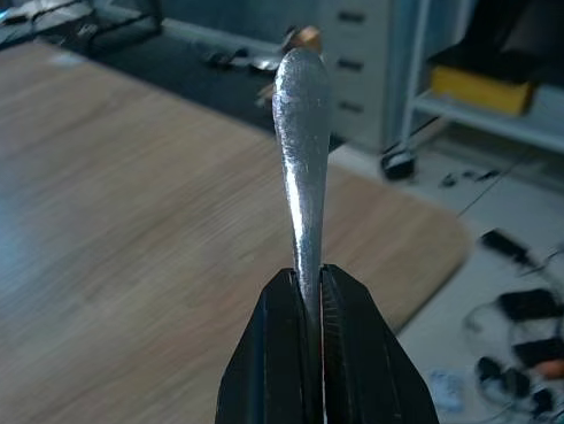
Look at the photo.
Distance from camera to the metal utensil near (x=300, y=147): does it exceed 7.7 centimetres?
Yep.
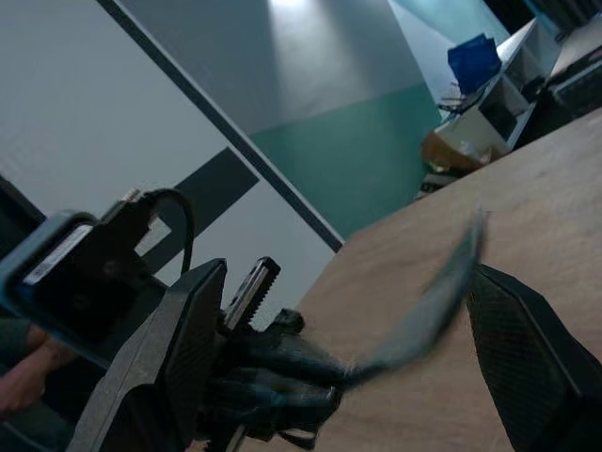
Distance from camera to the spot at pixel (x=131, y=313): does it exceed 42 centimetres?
Nope.
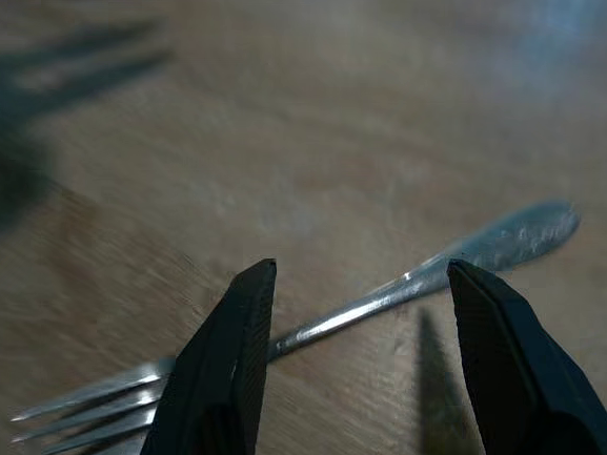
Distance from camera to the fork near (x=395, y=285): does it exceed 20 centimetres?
Nope.
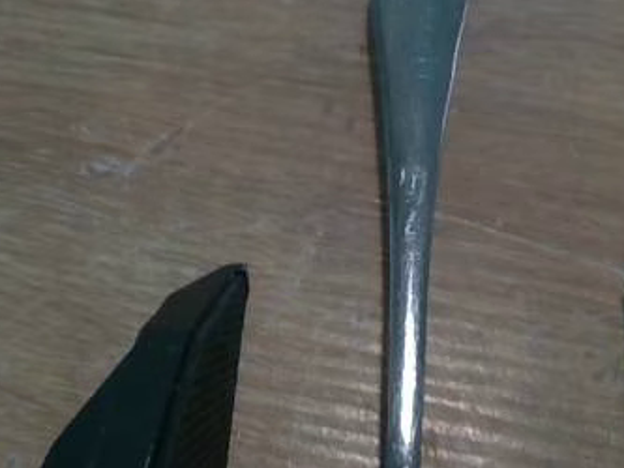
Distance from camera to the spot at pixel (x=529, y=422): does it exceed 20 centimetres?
Nope.
